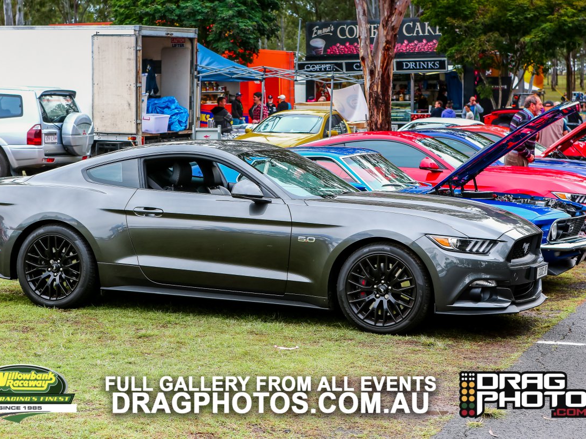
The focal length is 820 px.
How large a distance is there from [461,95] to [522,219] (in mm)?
33154

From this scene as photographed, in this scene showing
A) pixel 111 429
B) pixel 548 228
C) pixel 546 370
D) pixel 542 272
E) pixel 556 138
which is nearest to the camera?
pixel 111 429

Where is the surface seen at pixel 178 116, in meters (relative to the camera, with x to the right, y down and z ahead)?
(-2.63, -2.36, 18.80)

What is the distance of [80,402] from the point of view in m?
4.73

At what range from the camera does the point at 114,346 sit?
5940 millimetres

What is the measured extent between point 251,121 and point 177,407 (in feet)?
84.2

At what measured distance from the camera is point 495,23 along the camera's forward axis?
30332 millimetres

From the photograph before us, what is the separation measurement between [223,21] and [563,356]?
101 ft

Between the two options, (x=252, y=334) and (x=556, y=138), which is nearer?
(x=252, y=334)

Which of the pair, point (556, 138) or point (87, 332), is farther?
point (556, 138)

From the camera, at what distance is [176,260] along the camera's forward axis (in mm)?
6732

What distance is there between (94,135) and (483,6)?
18.7 meters

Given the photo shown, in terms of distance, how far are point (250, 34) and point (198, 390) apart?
31.1 meters

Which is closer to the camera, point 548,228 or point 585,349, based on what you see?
point 585,349

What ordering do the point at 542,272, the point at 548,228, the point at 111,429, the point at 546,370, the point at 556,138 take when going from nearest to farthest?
1. the point at 111,429
2. the point at 546,370
3. the point at 542,272
4. the point at 548,228
5. the point at 556,138

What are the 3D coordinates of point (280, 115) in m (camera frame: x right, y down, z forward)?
(-0.28, -2.35, 18.48)

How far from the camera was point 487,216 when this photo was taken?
6.54 m

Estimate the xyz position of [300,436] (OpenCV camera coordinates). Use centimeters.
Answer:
(4, 115, 435)

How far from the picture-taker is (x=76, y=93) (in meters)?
17.3

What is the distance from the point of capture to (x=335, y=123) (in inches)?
764

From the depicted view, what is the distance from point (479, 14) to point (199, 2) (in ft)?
39.2

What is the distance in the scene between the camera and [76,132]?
1583 cm

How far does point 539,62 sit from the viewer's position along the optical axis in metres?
29.9
